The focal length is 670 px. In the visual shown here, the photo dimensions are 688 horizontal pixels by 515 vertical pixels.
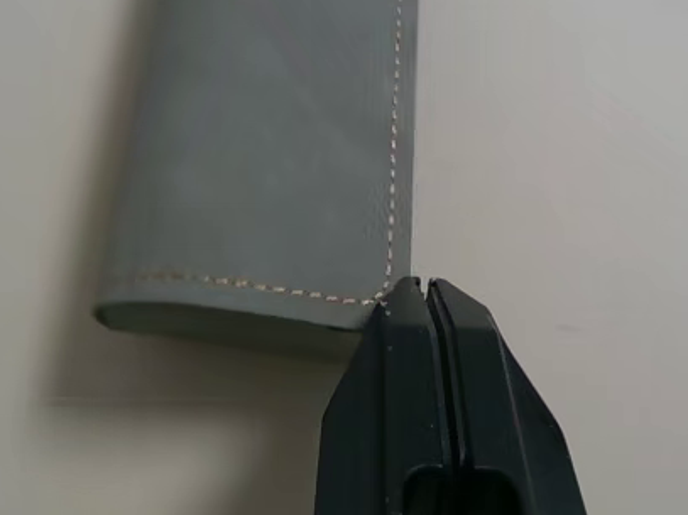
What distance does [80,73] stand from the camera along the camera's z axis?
173 millimetres

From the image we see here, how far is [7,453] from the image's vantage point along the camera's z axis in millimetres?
141

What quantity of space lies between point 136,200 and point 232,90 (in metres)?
0.029

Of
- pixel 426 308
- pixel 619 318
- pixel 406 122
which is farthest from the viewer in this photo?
pixel 619 318

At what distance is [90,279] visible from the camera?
0.156 m

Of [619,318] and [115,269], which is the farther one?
[619,318]

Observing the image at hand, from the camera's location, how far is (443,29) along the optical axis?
0.649 ft

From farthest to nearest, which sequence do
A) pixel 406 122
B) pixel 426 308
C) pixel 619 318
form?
pixel 619 318 > pixel 406 122 > pixel 426 308

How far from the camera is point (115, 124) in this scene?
0.558 ft

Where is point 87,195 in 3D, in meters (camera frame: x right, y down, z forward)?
(-0.062, -0.015, 0.163)

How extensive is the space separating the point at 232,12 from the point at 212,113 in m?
0.025

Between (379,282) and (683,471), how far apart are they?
10.0 cm

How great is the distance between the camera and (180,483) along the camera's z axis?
14.5cm

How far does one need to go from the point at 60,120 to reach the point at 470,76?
112 mm

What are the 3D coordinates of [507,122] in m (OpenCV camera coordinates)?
(0.047, -0.039, 0.190)

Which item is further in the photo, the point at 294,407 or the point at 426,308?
the point at 294,407

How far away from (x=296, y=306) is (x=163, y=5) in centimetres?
8.0

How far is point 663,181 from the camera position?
0.193 m

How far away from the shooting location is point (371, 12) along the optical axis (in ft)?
0.488

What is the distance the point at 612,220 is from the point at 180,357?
0.401ft

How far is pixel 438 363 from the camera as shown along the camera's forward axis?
0.097 meters

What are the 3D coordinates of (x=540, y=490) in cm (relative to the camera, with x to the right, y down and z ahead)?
(2.3, 2.8, 7.7)

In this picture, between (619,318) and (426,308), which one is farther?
(619,318)
